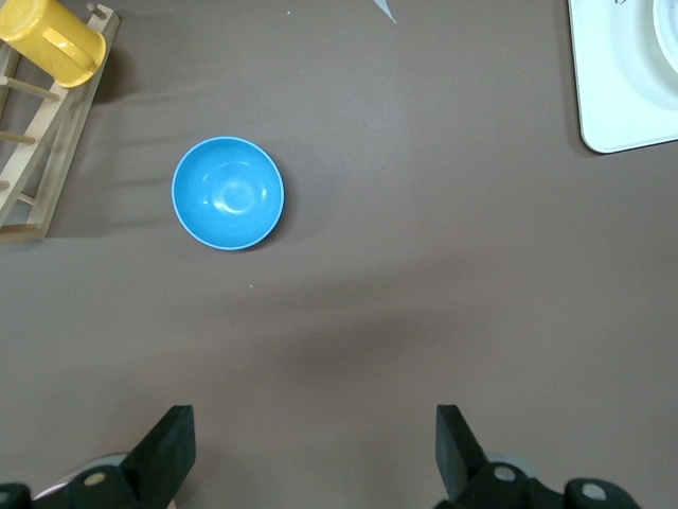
claw alignment to the blue bowl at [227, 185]: Left by 13.7 centimeters; up by 12.5 centimeters
fingertips to the blue bowl along approach axis: 37.0 centimeters
